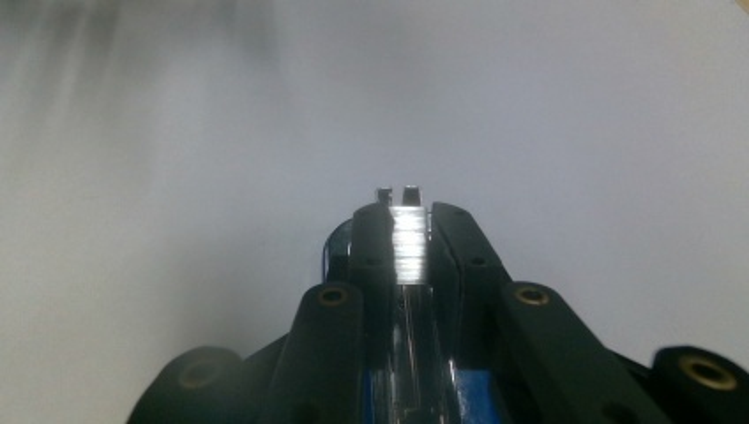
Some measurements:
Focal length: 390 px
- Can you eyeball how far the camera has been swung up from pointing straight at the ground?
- 31 degrees
